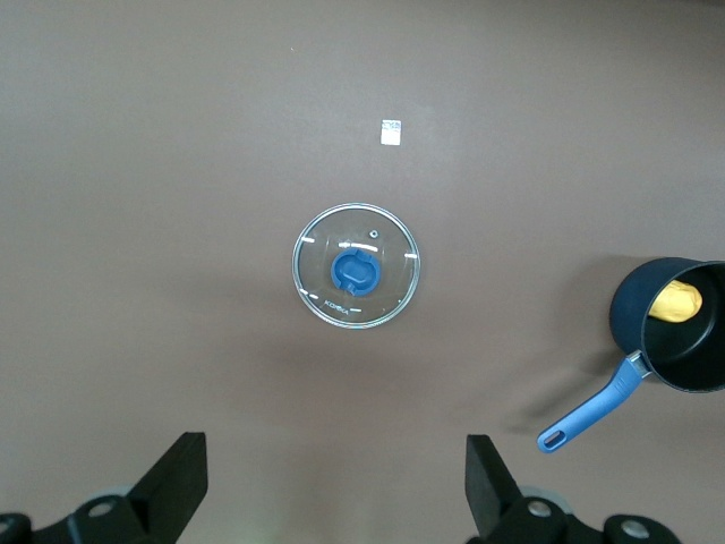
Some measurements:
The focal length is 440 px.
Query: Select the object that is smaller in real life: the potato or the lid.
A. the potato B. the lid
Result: A
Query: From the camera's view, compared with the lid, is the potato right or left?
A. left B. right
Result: B
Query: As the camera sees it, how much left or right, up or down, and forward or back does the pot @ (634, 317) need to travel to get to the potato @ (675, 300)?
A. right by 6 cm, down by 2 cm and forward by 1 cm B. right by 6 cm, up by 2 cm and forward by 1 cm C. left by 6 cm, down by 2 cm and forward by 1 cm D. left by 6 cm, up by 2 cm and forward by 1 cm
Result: B
